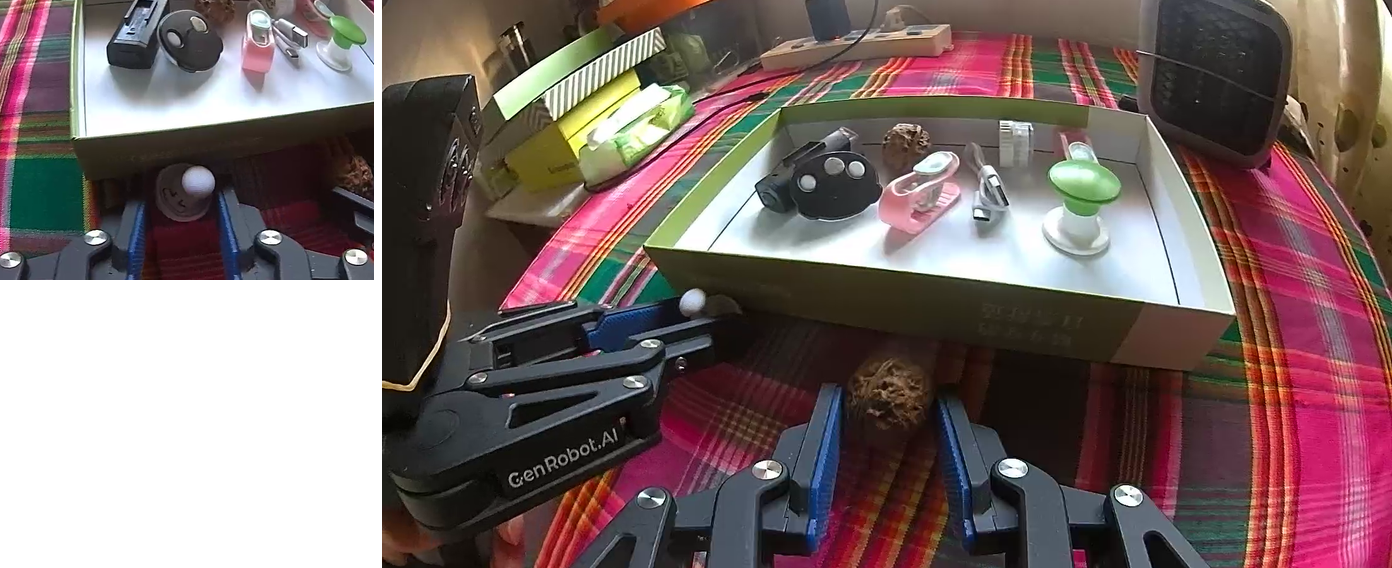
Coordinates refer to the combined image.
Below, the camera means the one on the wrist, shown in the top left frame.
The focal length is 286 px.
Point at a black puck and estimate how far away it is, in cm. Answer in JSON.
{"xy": [189, 41], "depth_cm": 16.5}
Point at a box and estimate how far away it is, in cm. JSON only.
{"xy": [228, 138], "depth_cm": 11.9}
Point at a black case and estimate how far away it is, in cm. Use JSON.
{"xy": [138, 27], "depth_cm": 16.2}
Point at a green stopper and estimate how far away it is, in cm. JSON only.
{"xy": [341, 43], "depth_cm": 18.8}
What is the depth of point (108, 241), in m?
0.076
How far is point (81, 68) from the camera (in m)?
0.153
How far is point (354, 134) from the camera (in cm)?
16.5
